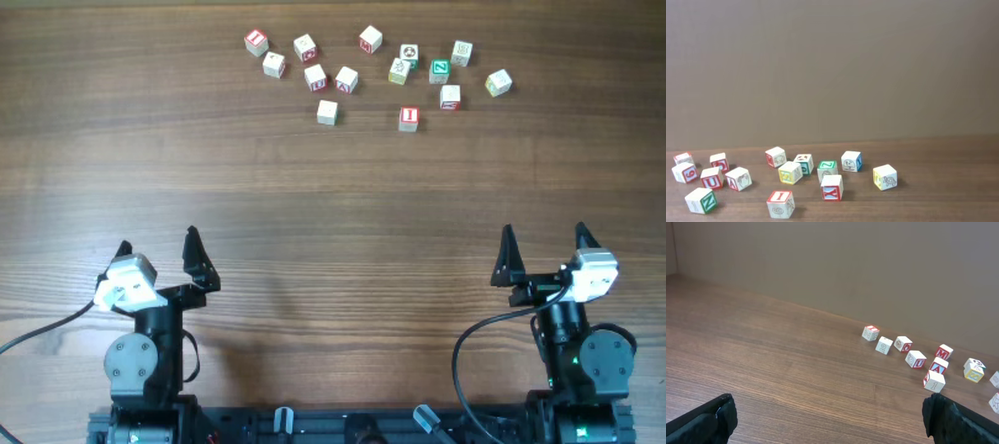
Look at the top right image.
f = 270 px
Input: Width across the red-marked cube at pixel [780, 204], please. Give it in metres. Leave out the unit.
Output: 0.039
Input: What depth would a depth sensor at the camera report for the red-marked cube at pixel [780, 204] in metres? Leave out the unit.
Output: 0.390
